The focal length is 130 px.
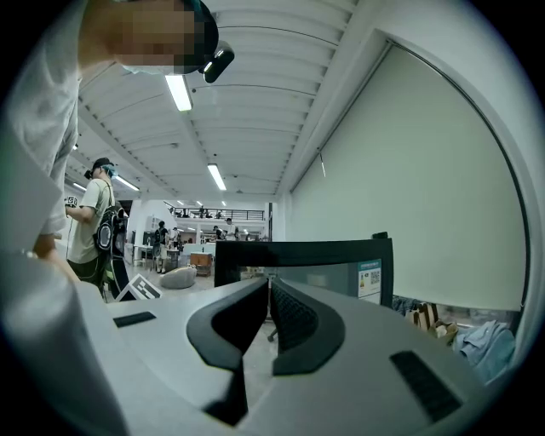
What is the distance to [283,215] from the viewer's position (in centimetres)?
336.2

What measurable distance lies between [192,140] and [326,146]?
2134 millimetres

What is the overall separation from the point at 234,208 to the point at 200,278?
9.032 feet

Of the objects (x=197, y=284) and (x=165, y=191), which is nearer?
(x=197, y=284)

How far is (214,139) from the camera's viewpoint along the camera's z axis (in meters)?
1.97

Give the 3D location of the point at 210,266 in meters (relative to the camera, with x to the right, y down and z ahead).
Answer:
(-1.939, 1.568, 3.699)

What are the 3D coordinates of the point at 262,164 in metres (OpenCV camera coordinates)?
(-0.214, -1.180, 2.800)

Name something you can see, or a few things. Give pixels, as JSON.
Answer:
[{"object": "fridge door", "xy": [306, 254]}, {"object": "small teal-and-white sticker", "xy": [370, 281]}]

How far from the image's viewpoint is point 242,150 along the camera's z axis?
91.46 inches

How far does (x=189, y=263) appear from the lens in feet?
11.86

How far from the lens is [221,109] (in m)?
1.44

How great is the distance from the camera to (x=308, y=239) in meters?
2.30

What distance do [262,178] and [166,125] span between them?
2.46 meters

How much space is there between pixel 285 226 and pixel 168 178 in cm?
358.1

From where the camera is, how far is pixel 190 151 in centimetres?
219.0

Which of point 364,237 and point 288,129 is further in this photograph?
point 288,129

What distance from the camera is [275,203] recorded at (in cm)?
418.2

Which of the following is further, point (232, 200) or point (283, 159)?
point (232, 200)
